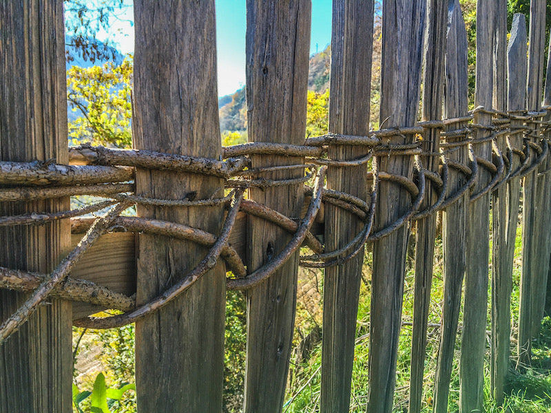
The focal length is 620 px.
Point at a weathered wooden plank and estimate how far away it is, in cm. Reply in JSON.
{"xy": [510, 215], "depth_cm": 196.0}
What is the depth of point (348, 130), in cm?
135.9
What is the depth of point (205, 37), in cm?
115.3
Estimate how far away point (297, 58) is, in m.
1.258
